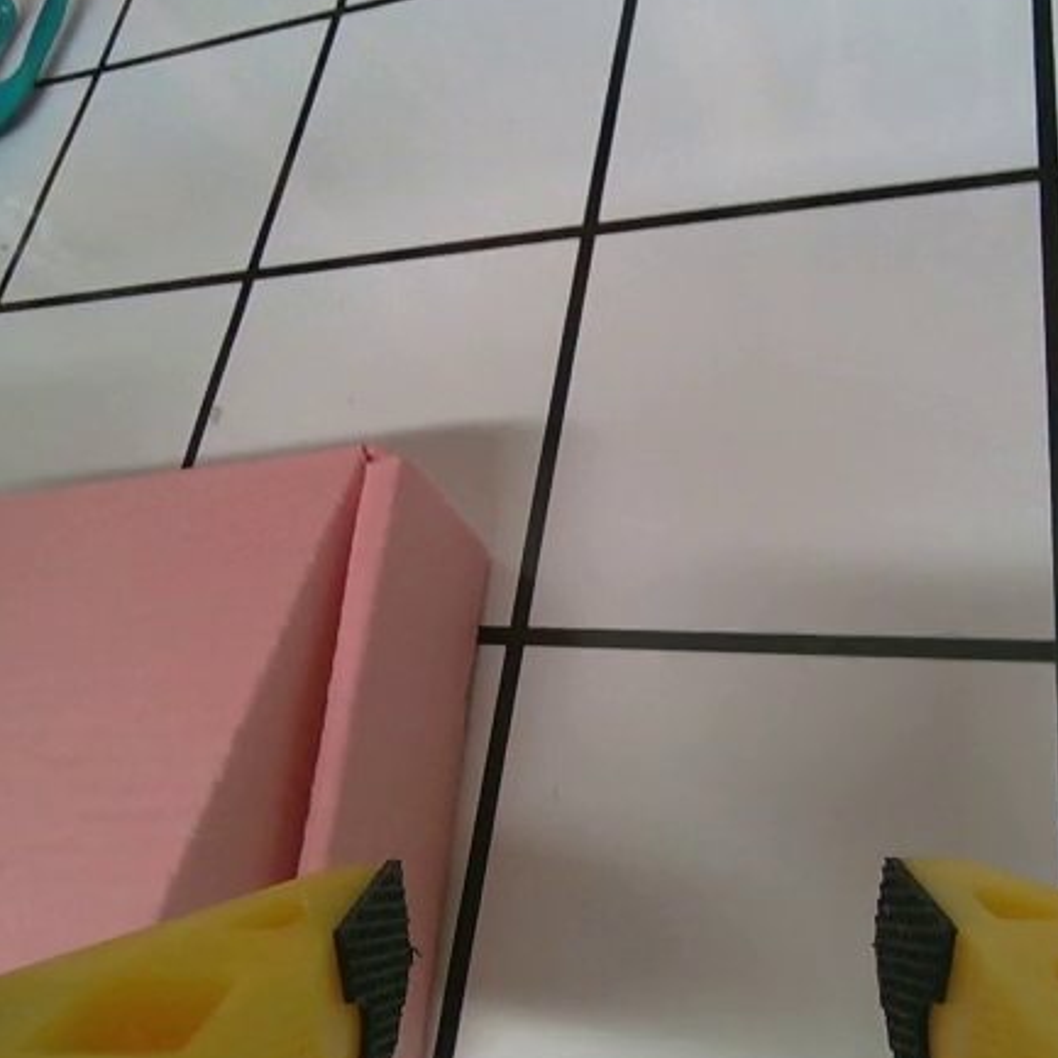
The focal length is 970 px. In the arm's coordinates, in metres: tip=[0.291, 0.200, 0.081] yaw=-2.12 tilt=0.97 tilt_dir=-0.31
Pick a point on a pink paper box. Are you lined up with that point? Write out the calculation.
Pink paper box: at (140, 700)
Where the gripper would land if it went straight down: (787, 961)
Gap right in the image ~ -0.088 m
Gap up in the image ~ 0.038 m
Image right, in the arm's axes = (cos(yaw), sin(yaw)) = (cos(-2.12), sin(-2.12)) = (-0.522, -0.853)
Image up, in the arm's axes = (-sin(yaw), cos(yaw)) = (0.853, -0.522)
Move = gap right * image right + gap up * image up = -0.088 * (-0.522, -0.853) + 0.038 * (0.853, -0.522) = (0.078, 0.055) m
New position = tip + move = (0.291, 0.200) + (0.078, 0.055) = (0.369, 0.255) m
Length of the move = sqrt(0.078**2 + 0.055**2) = 0.095 m
Lined up (within 0.02 m)? 0.095 >= 0.02, so no
